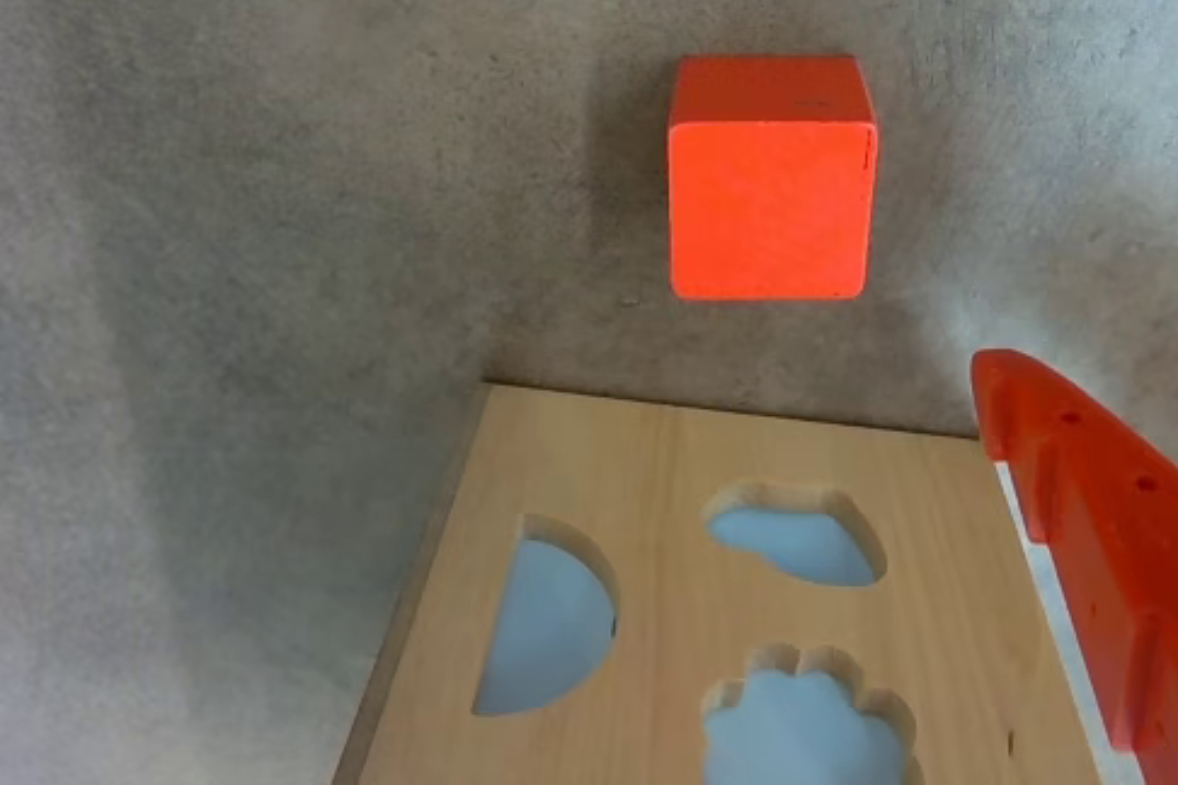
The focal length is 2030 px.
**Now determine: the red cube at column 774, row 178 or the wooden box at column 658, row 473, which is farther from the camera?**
wooden box

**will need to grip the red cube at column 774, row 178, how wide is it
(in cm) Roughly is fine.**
3

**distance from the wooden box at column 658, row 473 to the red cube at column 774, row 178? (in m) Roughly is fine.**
0.08

